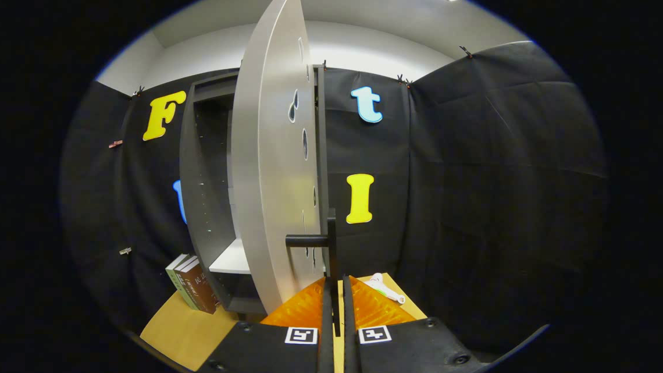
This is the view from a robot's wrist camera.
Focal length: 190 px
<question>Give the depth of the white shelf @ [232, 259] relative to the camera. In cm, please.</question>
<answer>about 51.0 cm</answer>
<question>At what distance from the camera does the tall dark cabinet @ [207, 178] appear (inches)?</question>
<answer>about 20.1 in</answer>
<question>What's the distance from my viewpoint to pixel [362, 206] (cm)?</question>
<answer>about 112.0 cm</answer>
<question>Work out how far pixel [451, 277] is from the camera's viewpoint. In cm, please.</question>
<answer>about 83.2 cm</answer>
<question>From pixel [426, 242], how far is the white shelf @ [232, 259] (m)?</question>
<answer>about 1.115 m</answer>
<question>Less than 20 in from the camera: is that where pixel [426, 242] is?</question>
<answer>nope</answer>
